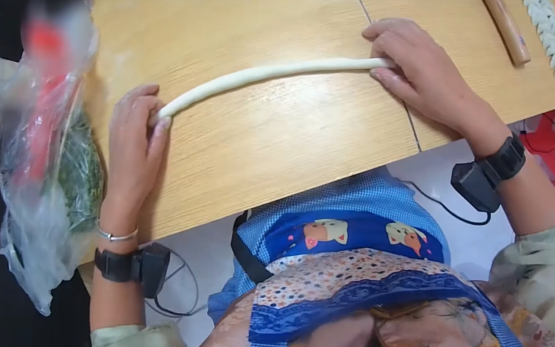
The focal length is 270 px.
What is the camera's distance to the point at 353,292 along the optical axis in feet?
0.658

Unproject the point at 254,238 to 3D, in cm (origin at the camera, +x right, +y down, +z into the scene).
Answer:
(-3.6, 9.9, 41.1)

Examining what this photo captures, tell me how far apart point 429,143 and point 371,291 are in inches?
7.34

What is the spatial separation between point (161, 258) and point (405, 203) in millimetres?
398

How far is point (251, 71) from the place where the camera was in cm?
30.3

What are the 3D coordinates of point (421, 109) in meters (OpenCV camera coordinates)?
(0.150, -0.071, 0.257)

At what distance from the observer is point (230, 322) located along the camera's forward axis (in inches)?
8.19

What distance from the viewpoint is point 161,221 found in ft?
1.092

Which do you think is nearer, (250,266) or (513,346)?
(513,346)

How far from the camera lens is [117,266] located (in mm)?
274

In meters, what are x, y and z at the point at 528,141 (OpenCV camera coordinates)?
(1.062, -0.163, 0.799)

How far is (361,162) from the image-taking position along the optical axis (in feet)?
0.961

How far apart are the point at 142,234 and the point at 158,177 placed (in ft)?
0.274

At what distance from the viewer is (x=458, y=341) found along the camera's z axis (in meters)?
0.125

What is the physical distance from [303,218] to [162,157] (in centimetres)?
22.6

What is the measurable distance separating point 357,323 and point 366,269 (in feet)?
0.248

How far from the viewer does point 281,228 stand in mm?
412

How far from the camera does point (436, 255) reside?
1.174 ft

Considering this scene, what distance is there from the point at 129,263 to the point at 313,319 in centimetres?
23.0
